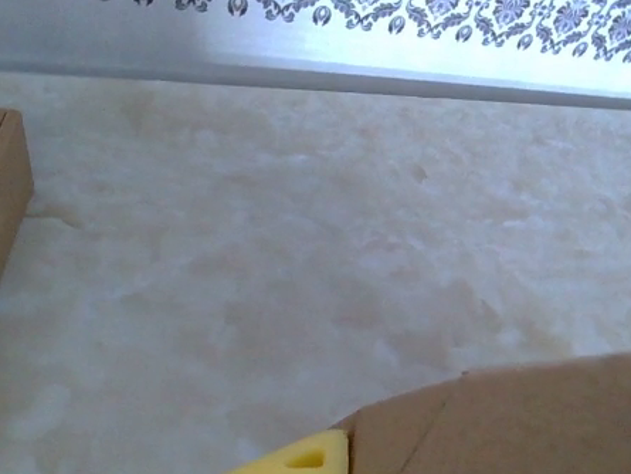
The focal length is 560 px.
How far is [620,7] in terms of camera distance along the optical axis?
45.0 cm

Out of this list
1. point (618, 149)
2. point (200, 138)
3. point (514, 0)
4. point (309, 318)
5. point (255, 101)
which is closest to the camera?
point (309, 318)

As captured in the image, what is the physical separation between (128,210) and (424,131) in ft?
0.727

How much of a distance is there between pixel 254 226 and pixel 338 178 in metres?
0.071

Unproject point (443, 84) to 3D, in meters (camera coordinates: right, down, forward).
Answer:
(0.108, -0.128, 0.468)

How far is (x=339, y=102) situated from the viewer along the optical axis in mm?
412

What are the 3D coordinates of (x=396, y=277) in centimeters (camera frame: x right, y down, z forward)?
(4.7, 2.3, 32.1)

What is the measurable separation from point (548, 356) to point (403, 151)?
0.171 m

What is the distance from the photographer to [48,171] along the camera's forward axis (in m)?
0.312

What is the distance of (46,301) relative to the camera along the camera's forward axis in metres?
0.264

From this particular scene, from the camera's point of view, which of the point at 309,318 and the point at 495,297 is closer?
the point at 309,318

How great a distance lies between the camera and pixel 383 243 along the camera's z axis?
336 millimetres

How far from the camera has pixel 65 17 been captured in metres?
0.364

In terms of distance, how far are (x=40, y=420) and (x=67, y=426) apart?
11 mm

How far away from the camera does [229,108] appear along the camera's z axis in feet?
1.243

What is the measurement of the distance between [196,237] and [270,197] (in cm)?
5.4

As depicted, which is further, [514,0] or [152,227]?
[514,0]

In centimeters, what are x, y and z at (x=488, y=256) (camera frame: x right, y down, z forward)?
(11.1, 1.2, 35.0)

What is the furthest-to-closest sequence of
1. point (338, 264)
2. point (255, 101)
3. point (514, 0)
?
point (514, 0), point (255, 101), point (338, 264)

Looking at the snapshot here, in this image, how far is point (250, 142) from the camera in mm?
363

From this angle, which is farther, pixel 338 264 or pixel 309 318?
pixel 338 264

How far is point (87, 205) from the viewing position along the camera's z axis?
0.304m

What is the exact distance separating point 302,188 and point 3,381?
0.189 m
